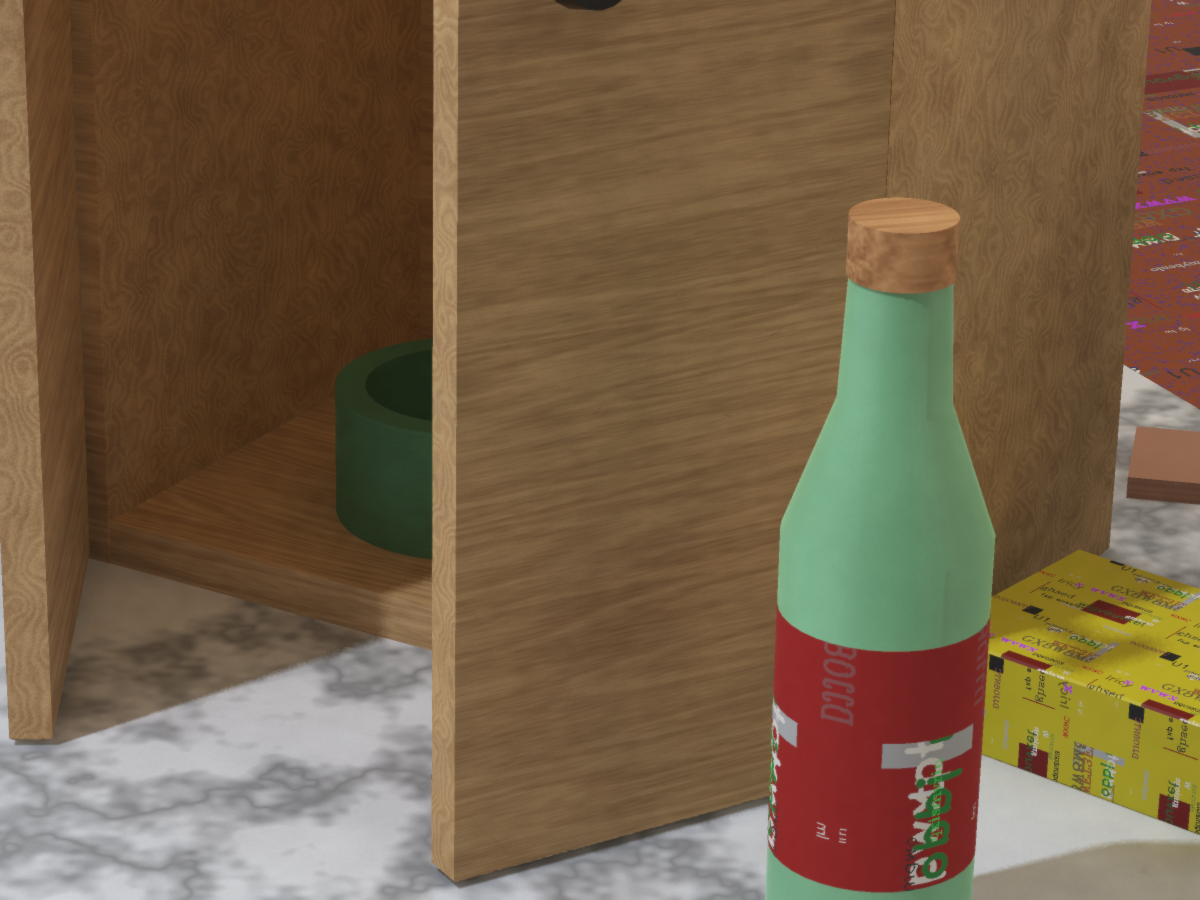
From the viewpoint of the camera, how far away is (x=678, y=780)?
1.17 m

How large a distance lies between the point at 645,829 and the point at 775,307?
0.17 m

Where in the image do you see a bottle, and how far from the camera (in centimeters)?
[884,596], 102.7 centimeters

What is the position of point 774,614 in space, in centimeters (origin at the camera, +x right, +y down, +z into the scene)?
(5.4, 5.1, 117.0)

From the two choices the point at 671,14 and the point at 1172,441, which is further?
the point at 1172,441

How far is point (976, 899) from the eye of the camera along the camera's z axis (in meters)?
1.14

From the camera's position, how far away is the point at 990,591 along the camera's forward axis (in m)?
1.05

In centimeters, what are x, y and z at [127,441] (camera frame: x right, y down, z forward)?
(-17.0, -0.3, 135.2)

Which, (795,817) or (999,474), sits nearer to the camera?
(795,817)

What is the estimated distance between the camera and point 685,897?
1139 mm

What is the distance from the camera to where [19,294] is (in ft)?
3.82

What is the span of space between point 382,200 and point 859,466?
1.579 feet

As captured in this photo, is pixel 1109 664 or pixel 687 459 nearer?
pixel 687 459

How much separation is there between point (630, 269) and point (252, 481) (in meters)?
0.33

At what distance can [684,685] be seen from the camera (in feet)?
3.81

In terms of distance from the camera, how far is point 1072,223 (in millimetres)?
1287

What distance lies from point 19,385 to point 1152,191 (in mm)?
3741

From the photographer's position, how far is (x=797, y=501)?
41.10 inches
